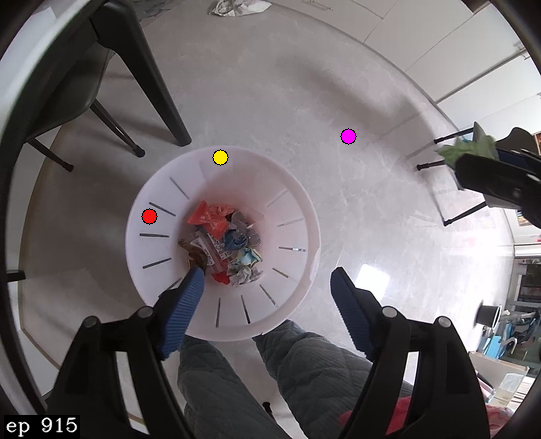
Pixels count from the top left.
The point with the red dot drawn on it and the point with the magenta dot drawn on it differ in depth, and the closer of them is the point with the red dot drawn on it.
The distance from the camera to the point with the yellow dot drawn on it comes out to 270 millimetres.
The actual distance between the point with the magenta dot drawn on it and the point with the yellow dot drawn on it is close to 809 millimetres.
